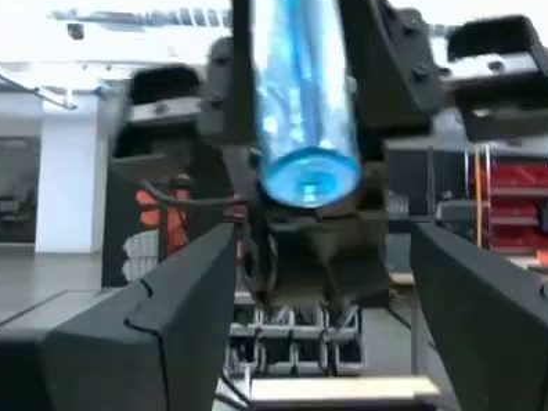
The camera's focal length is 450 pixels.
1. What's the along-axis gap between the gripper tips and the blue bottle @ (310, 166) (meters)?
0.012 meters
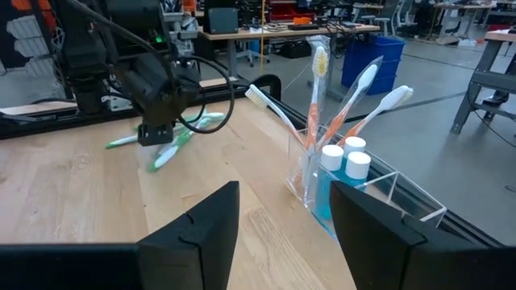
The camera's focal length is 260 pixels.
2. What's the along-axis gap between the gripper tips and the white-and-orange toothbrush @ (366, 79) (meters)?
0.231 meters
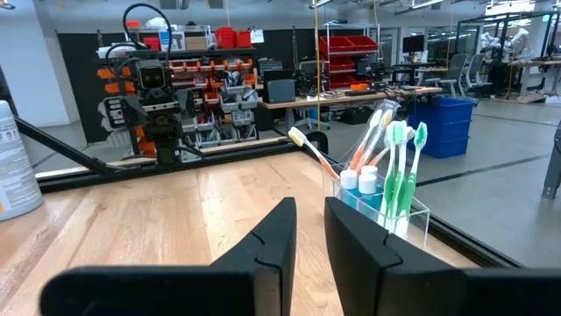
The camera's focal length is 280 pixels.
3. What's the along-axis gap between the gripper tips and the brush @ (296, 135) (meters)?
0.347 meters
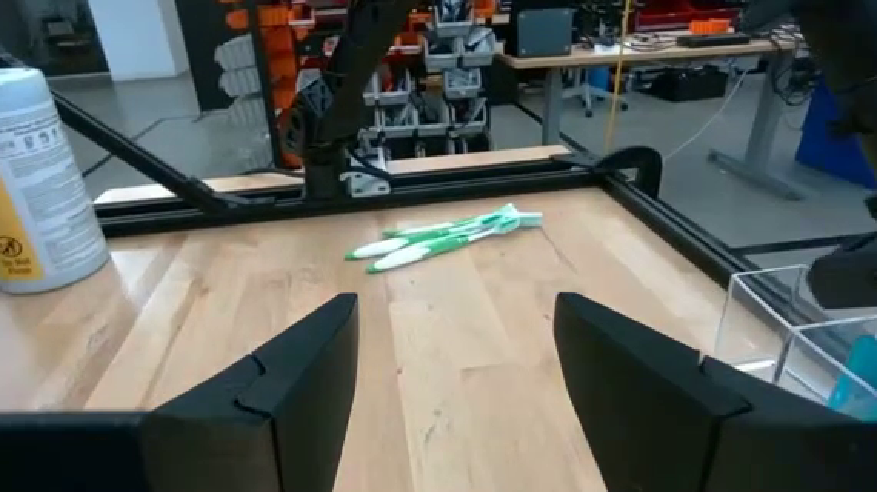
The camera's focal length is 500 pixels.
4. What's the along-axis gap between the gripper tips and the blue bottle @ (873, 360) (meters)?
0.112 meters
